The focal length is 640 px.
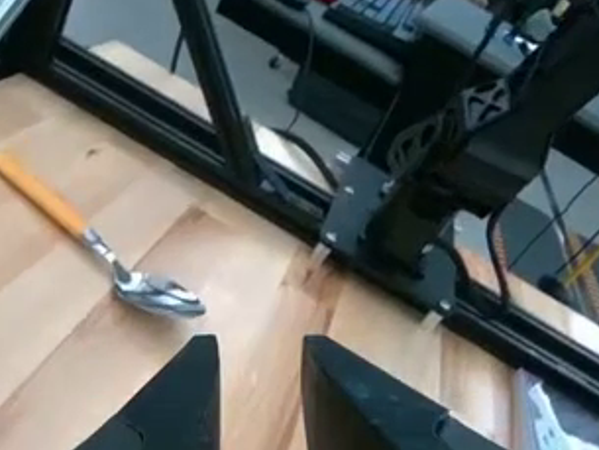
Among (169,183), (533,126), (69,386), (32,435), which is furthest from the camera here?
(169,183)

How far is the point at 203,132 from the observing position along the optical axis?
570mm

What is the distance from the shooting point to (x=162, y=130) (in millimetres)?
543

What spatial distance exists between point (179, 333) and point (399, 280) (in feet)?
0.708

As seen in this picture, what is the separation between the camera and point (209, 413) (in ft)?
0.259

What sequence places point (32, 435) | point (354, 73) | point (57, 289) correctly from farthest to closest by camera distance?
point (354, 73)
point (57, 289)
point (32, 435)

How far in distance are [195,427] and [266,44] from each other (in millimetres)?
953

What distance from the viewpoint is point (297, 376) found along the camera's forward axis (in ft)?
1.333

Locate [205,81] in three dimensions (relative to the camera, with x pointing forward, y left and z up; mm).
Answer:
(521, 79, 118)

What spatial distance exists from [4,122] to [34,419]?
0.891 feet

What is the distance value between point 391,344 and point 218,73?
0.837 feet

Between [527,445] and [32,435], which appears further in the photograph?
[527,445]

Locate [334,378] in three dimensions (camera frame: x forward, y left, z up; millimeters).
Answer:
(86, -4, -21)

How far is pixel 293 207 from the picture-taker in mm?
543

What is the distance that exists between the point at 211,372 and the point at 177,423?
1.8cm

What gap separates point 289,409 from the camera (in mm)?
378

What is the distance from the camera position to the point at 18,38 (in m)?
0.521

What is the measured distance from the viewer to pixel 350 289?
1.707 feet

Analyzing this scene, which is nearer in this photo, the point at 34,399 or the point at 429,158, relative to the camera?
the point at 34,399

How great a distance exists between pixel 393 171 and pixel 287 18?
48.1 cm

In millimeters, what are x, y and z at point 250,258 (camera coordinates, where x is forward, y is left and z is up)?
(485, 39, -26)

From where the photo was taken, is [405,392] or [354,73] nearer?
[405,392]

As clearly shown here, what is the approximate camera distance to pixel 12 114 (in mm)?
478
